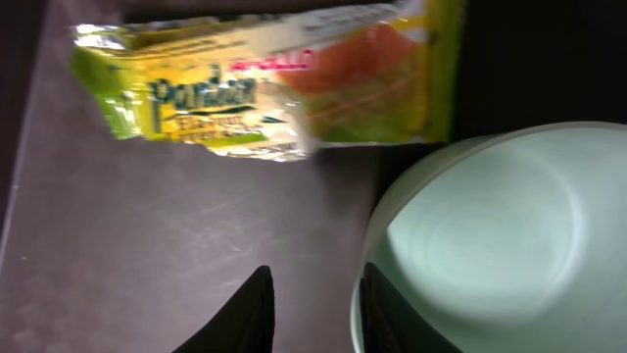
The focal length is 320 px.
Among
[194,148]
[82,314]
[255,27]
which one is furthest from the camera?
[82,314]

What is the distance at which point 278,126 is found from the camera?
4.95 inches

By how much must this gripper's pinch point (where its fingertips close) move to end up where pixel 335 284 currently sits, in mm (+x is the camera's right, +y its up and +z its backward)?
(12, -18, -59)

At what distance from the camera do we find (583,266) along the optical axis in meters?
0.135

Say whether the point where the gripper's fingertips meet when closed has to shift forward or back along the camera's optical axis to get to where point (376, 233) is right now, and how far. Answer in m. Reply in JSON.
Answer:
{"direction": "forward", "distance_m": 0.039}

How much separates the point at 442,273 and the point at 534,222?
0.146 feet

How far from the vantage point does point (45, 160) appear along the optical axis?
5.42 inches

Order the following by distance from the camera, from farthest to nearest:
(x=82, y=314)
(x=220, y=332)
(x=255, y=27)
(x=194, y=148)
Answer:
(x=82, y=314) → (x=194, y=148) → (x=255, y=27) → (x=220, y=332)

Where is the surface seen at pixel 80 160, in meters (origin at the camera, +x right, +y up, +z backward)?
(-0.100, 0.006, -0.138)

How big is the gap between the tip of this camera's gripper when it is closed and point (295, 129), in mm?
60

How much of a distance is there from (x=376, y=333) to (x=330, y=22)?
3.94 inches

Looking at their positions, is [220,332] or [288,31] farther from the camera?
[288,31]

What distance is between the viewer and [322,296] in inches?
6.13

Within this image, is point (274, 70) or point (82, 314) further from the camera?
point (82, 314)

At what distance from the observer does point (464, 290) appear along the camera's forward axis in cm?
14.4

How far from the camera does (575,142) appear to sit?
12.1cm

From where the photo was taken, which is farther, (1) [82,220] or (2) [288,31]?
(1) [82,220]

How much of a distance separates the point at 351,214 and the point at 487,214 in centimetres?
5.8

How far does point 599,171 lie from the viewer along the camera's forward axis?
4.81 inches

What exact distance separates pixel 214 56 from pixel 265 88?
0.021 metres

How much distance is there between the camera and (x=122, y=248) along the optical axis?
149 mm

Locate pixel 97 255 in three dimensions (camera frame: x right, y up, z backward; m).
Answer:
(-0.102, -0.038, -0.151)

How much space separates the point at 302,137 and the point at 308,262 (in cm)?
6.2

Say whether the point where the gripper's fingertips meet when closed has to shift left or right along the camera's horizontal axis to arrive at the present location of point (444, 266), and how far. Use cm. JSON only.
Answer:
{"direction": "right", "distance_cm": 6.0}

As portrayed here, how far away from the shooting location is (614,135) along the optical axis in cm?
11.4

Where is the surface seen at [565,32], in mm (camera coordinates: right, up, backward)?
(100, 55, -123)
